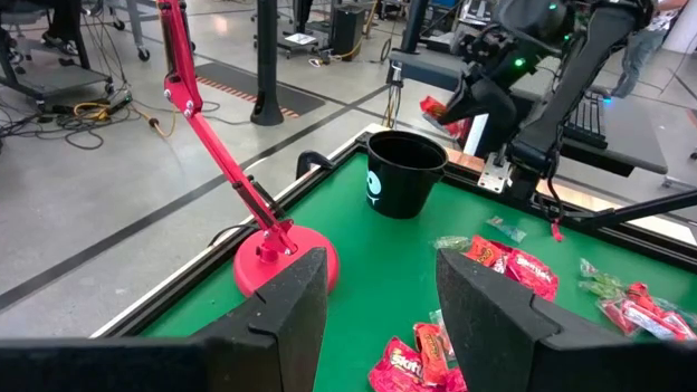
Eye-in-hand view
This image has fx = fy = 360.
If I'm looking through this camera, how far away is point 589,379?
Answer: 1.9 in.
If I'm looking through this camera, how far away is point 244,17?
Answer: 211.5 in.
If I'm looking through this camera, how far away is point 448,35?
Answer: 51.2 in.
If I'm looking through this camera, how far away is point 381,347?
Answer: 17.5 in.
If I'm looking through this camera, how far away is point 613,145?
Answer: 36.5 in.
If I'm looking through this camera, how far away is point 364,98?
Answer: 137.8 in.
